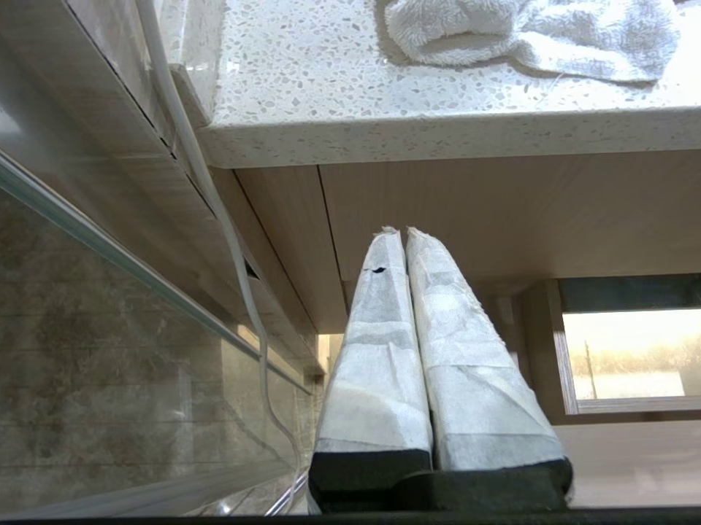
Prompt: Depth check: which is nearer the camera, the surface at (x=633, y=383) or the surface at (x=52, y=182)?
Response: The surface at (x=52, y=182) is in front.

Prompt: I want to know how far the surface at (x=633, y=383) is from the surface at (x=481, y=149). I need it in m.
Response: Around 0.951 m.

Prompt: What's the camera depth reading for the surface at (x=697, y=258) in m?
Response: Looks like 0.540 m.

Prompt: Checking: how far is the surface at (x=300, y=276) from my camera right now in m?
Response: 0.543 m or so.

